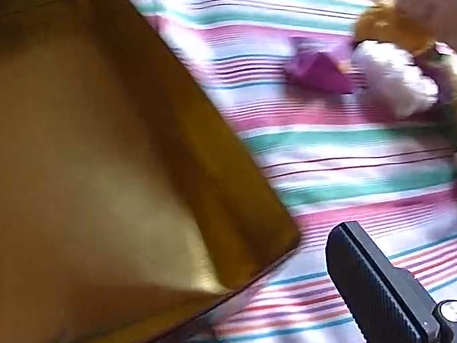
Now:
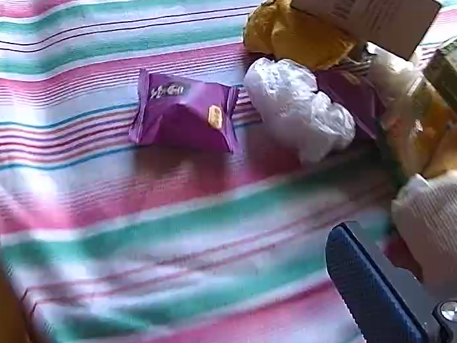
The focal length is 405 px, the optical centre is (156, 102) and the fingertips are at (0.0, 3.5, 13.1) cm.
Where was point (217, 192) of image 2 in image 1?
[341, 123]
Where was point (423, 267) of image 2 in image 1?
out of view
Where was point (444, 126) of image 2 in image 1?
out of view
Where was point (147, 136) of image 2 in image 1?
[302, 71]
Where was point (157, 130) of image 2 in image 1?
[308, 69]
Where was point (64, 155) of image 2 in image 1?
[226, 80]
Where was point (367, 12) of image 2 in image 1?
[443, 20]
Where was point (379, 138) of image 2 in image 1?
[448, 108]
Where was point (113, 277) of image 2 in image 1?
[271, 166]
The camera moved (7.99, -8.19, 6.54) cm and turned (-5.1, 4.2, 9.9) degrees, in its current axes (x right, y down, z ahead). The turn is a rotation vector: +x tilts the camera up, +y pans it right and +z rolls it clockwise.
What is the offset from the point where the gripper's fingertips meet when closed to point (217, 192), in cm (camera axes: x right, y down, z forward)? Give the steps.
Same point in image 1: (341, 123)
Lens distortion: noticeable, but triangulation still works here
Without the rotation = (341, 123) rotated by (5.1, -4.2, -9.9) degrees = (305, 58)
Parallax in y = 58 - 192 = -134 px
Pixels from centre = 58 - 102 = -44 px
Depth = (focal length × move down - pixels from centre × move ahead) / parallax = (405 × (-8.19) - (-44) × 6.54) / (-134) = (-3316.95 - (-287.76)) / (-134) = -3029.19 / (-134) = 22.6 cm
Right of the camera = (x - centre x) × depth / focal length = (217 - 156) × 22.6 / 405 = 3.4 cm
Down from the camera = (y - centre y) × depth / focal length = (192 - 102) × 22.6 / 405 = 5.0 cm
Offset = (right, down, depth) - fingertips = (3.4, 5.0, 22.6) - (0.0, 3.5, 13.1) = (3.4, 1.5, 9.5) cm
Is that point where the fingertips would close? no
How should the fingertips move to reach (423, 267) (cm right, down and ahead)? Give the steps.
Same point in image 1: out of view, so can't triangulate
Depth ≈ 18.2 cm
Right of the camera ≈ 15.4 cm
Down from the camera ≈ 9.5 cm
Offset = (right, down, depth) - fingertips = (15.4, 9.5, 18.2) - (0.0, 3.5, 13.1) = (15.4, 6.0, 5.1) cm
Is that point where the fingertips would close? no
